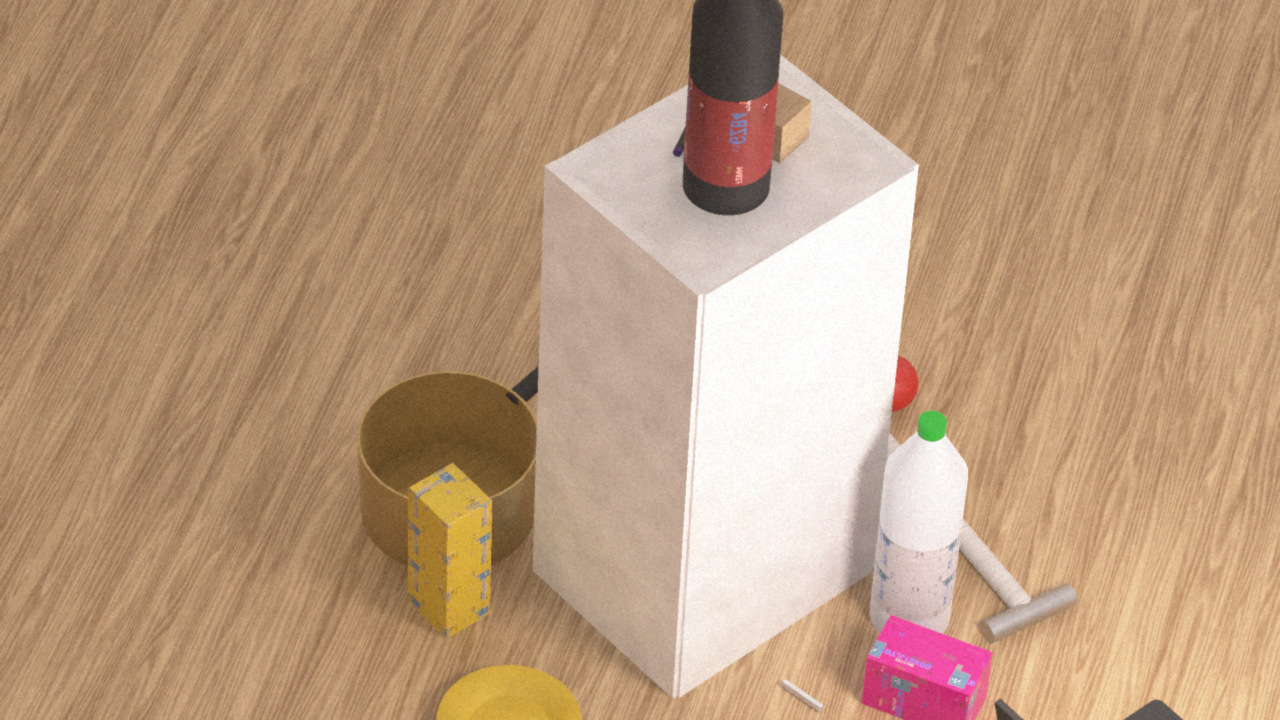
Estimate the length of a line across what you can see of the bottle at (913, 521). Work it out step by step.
Physical size: about 8.6 cm
Edge pixels: (880, 518), (961, 527)
Size in pixels = sqrt((961 - 880)^2 + (527 - 518)^2) = 81 px
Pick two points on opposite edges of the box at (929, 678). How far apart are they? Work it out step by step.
Physical size: about 13.7 cm
Edge pixels: (867, 656), (985, 699)
Size in pixels = sqrt((985 - 867)^2 + (699 - 656)^2) = 126 px
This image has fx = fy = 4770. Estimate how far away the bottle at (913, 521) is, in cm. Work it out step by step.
Depth = focal length * physical size / size in pixels = 4770 * 8.6 / 81 = 506.4 cm
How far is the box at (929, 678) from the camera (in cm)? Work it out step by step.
Depth = focal length * physical size / size in pixels = 4770 * 13.7 / 126 = 518.6 cm
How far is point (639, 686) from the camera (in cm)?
512.3
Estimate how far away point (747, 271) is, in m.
4.693
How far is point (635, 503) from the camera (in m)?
4.970
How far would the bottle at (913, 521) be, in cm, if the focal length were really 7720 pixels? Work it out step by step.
Depth = focal length * physical size / size in pixels = 7720 * 8.6 / 81 = 819.7 cm
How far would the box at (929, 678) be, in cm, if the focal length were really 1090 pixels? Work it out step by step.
Depth = focal length * physical size / size in pixels = 1090 * 13.7 / 126 = 118.5 cm
